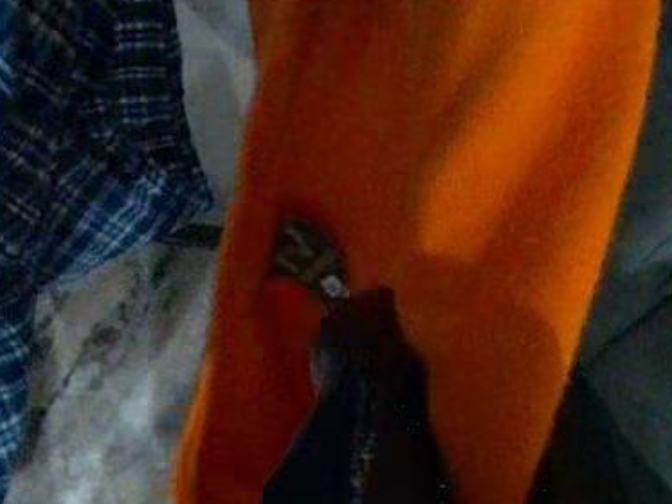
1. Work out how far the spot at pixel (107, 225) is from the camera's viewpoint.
31.1 centimeters
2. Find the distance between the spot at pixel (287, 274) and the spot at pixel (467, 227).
6.5 centimeters
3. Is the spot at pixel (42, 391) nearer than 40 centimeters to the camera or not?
no
